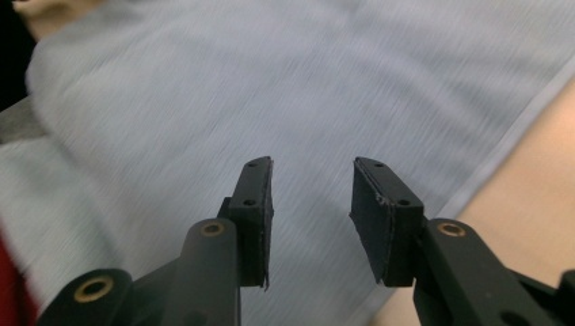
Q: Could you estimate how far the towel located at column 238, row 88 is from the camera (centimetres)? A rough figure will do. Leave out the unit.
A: 20
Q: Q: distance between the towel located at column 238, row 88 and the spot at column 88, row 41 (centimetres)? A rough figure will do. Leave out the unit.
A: 17
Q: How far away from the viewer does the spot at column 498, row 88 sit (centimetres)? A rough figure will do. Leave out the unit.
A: 17
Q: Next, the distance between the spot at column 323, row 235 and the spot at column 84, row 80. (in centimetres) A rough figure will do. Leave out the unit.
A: 22
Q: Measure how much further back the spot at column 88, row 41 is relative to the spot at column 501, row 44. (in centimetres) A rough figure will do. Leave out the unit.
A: 8
